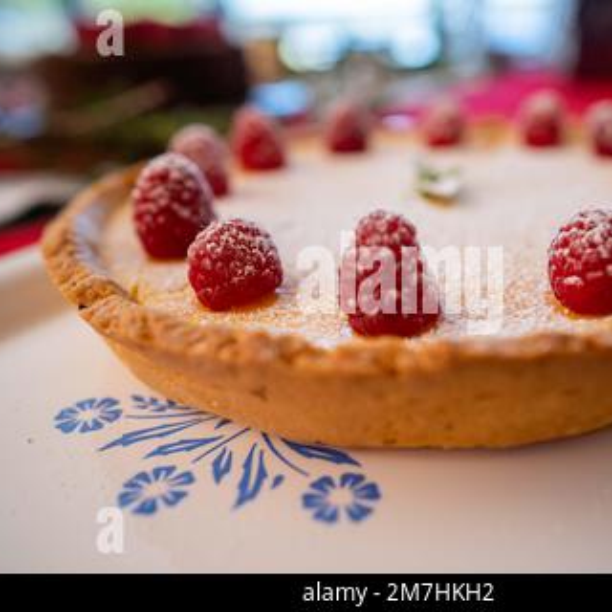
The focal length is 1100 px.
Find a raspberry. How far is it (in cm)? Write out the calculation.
Location: (404, 280)
Endpoints: (375, 213), (398, 335)
Apparent size = sqrt((398 - 375)^2 + (335 - 213)^2) = 124 px
Actual size: about 2.6 cm
Distance = focal length * actual size / apparent size = 1100 * 2.6 / 124 = 23.1 cm
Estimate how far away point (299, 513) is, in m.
0.214
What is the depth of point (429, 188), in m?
0.325
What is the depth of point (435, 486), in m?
0.221
